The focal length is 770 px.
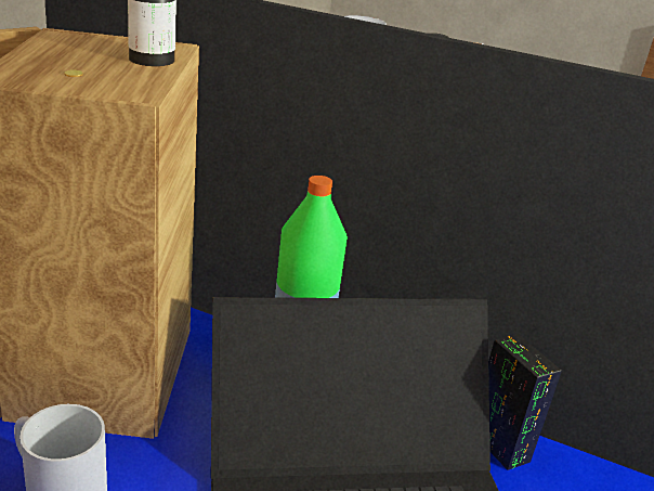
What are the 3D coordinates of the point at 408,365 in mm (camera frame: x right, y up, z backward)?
(104, -153, -979)

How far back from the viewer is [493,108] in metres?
1.24

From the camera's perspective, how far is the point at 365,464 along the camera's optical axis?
3.138ft

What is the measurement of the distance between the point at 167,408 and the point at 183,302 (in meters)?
0.15

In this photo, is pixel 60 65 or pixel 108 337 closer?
pixel 60 65

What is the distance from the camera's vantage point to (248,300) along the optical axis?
946 millimetres

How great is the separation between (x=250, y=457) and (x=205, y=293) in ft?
2.51

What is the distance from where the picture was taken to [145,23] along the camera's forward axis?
856mm

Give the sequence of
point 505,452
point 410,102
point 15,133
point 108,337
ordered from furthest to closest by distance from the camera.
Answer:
point 410,102 → point 505,452 → point 108,337 → point 15,133

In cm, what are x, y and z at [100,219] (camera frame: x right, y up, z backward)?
(-24.8, 2.8, -82.6)

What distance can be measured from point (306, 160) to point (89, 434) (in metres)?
0.70

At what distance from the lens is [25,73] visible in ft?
2.67

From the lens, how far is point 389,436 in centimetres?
96.6

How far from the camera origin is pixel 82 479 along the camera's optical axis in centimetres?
81.3

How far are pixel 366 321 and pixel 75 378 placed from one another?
0.37 metres

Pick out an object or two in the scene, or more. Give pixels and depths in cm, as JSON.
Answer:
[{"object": "mug", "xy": [68, 480], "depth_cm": 80.3}, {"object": "box", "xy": [518, 399], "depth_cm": 97.0}]

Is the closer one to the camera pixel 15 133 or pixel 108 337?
pixel 15 133

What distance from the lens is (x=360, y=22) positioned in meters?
1.27
